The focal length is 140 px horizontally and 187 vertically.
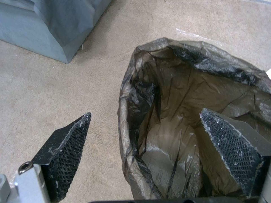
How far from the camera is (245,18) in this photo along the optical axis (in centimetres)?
78.6

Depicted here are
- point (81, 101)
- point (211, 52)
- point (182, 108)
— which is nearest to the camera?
point (211, 52)

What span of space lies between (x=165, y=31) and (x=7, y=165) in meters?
0.734

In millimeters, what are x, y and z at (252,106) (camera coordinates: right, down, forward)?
(200, 4, 233)

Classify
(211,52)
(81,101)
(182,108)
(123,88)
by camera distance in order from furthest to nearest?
1. (81,101)
2. (182,108)
3. (211,52)
4. (123,88)

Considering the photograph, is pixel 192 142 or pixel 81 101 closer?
pixel 192 142

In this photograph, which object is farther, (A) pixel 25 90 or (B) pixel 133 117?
(A) pixel 25 90

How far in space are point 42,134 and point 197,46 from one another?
0.488m

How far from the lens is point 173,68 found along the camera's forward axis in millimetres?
286

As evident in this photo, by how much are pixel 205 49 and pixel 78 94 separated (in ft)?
1.440

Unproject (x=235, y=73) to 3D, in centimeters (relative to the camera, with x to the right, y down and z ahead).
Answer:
(18.0, -4.1, 24.6)

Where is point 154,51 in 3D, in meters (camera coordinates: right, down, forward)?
(0.035, -0.070, 0.245)

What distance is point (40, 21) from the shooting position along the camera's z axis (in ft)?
1.474

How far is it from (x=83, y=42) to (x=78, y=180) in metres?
0.459

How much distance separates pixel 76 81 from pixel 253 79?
539 mm

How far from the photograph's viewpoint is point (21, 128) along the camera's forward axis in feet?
1.482

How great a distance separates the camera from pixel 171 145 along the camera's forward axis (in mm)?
411

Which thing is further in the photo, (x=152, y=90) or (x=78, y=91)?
(x=78, y=91)

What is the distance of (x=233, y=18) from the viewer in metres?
0.778

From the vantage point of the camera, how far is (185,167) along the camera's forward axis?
0.400 metres

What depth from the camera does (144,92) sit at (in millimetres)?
238

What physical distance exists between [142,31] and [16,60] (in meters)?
0.564

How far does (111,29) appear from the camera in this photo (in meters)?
0.695
